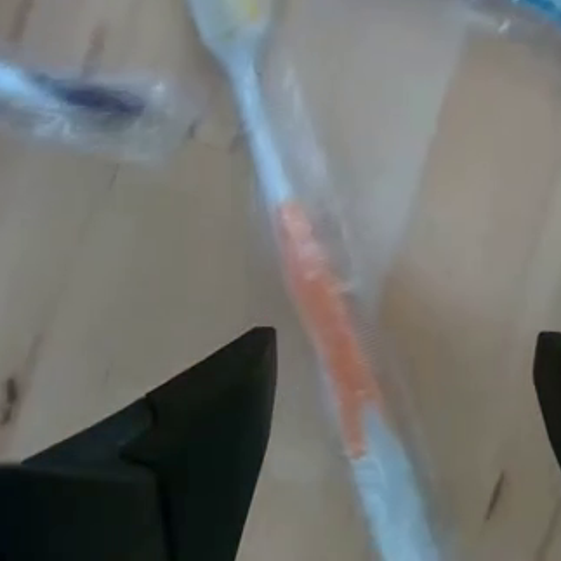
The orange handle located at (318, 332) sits 12.6 cm from the camera.
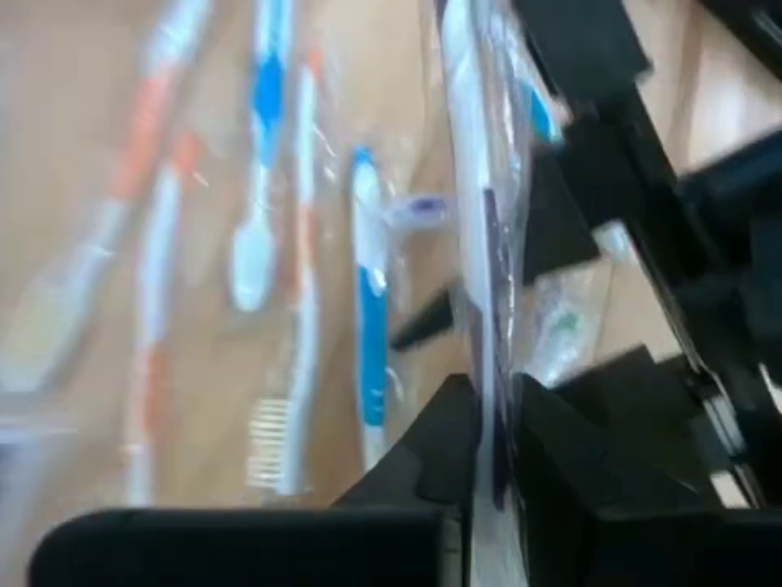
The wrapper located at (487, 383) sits 9.5 cm from the camera.
